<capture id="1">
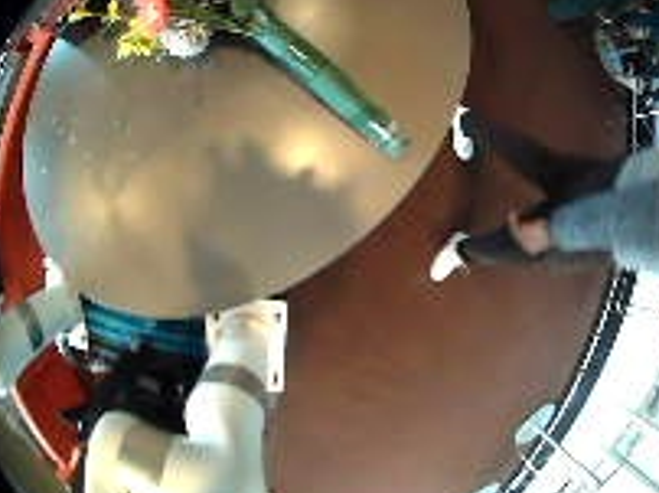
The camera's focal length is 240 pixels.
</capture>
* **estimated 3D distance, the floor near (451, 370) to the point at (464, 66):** 1.58m
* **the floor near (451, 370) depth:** 1.30m
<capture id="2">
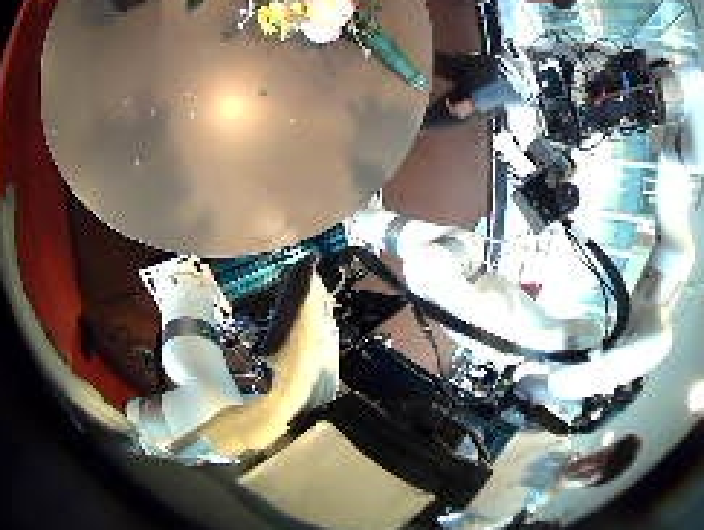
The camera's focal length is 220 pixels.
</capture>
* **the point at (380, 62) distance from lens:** 0.33m
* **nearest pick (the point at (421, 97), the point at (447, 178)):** the point at (421, 97)
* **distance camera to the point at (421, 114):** 0.46m
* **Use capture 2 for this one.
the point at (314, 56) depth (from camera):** 0.26m
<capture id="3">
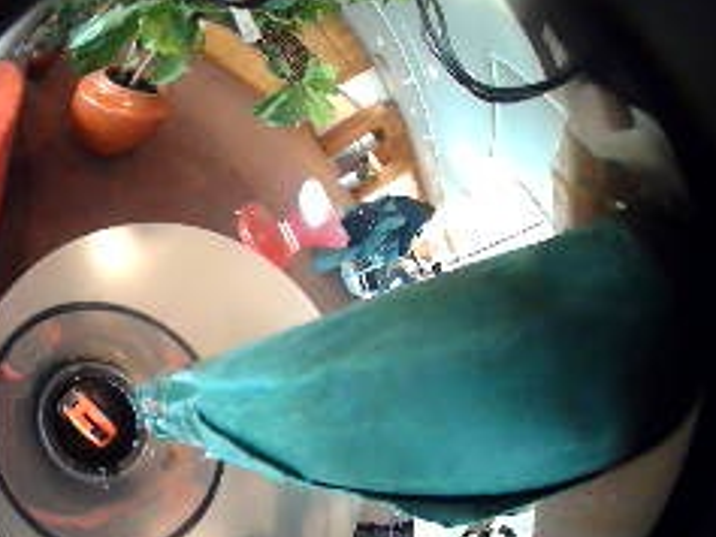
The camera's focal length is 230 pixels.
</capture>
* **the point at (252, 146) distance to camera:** 2.75m
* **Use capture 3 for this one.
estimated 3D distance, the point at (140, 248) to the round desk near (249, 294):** 0.25m
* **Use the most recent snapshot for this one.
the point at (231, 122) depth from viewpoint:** 2.60m
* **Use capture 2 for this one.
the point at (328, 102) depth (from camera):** 0.32m
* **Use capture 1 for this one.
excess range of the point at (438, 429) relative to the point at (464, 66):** 1.12m
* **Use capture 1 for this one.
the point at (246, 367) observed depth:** 0.31m
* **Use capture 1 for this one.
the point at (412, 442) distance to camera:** 1.40m
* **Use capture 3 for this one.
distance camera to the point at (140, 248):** 0.28m
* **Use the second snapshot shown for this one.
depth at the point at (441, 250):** 0.35m
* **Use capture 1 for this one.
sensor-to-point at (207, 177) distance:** 0.30m
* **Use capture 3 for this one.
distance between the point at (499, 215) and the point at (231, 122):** 5.11m
